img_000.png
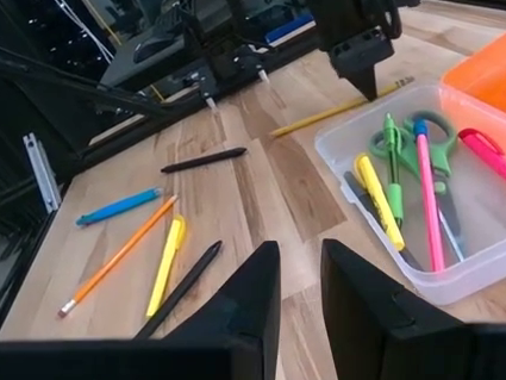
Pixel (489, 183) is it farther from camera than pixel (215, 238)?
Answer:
no
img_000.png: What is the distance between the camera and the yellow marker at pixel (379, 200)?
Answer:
30.6 centimeters
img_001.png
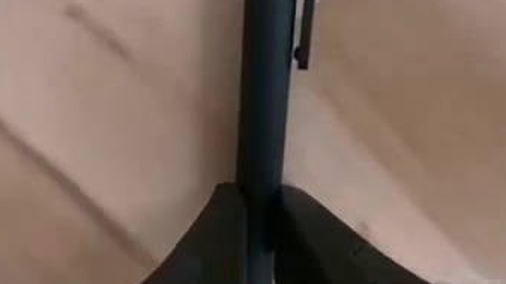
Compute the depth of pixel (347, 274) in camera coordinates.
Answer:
6.6 centimeters
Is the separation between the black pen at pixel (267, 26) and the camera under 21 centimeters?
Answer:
yes
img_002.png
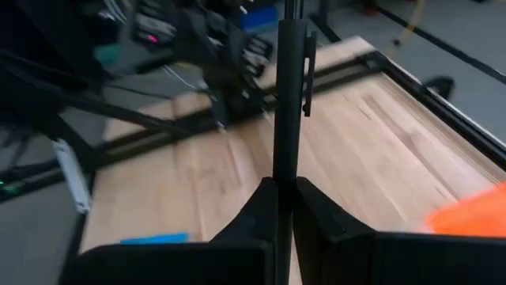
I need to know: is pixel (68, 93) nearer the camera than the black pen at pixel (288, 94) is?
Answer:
no
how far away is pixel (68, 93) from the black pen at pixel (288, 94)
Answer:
53.1 centimeters
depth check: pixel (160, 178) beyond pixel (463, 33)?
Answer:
no
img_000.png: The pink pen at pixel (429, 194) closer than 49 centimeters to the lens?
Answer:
yes
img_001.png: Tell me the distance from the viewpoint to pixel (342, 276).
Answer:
6.5 centimeters
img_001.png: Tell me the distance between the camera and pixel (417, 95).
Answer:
10.7 centimeters
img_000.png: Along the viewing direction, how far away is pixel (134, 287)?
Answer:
39.2 centimeters
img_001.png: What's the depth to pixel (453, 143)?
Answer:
11.1 centimeters
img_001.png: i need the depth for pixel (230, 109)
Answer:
10.6 centimeters
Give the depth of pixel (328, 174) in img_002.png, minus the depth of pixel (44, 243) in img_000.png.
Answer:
-10.6 centimeters
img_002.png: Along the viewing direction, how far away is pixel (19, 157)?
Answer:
231.4 centimeters
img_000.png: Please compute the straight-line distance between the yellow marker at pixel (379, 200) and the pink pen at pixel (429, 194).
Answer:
3.8 centimeters
